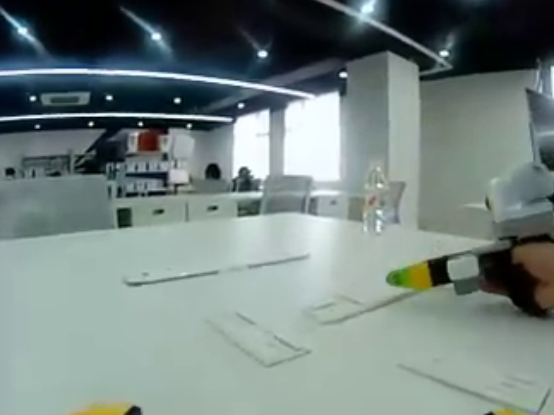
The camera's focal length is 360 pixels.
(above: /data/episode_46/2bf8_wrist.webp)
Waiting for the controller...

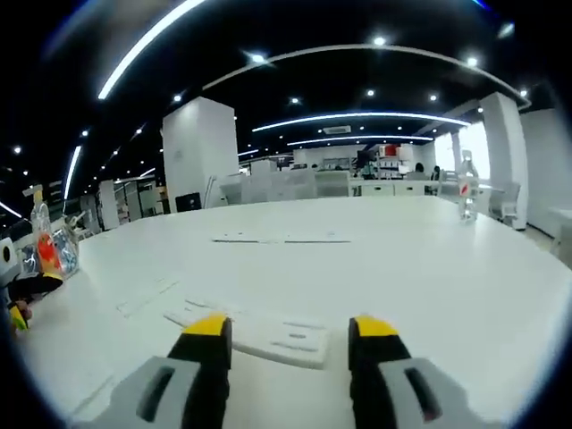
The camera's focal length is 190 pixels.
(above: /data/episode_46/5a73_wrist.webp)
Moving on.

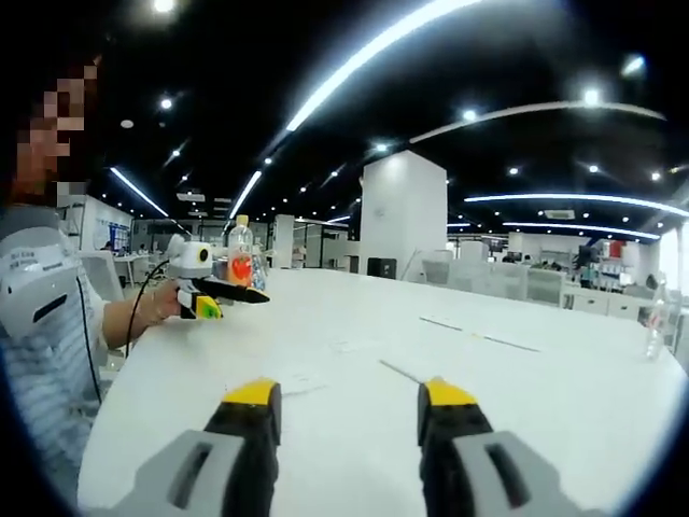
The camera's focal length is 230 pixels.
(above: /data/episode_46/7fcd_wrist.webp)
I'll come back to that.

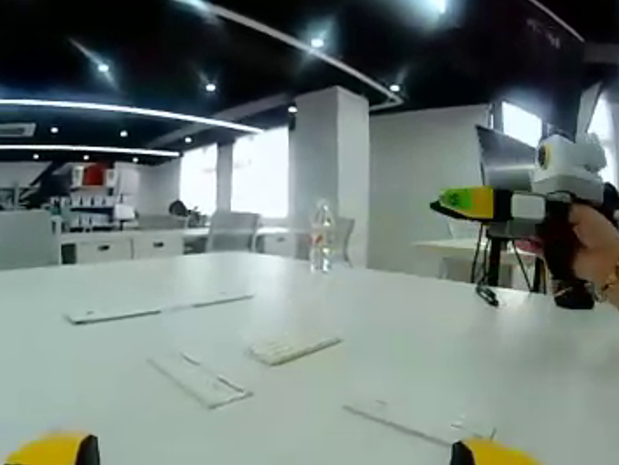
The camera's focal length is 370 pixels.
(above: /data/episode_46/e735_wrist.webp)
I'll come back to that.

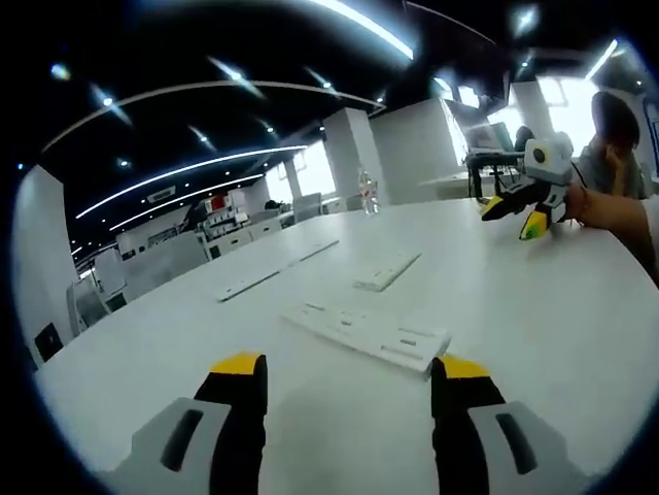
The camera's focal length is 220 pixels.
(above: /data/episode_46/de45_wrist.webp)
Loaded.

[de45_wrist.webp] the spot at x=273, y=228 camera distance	2.4 metres.
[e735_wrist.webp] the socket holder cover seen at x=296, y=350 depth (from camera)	0.4 metres.
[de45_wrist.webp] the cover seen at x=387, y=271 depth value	0.3 metres.
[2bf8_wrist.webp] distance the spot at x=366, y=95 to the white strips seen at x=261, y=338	4.5 metres.
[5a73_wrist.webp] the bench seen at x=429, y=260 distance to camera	0.2 metres.
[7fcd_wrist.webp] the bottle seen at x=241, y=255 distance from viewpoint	0.5 metres.
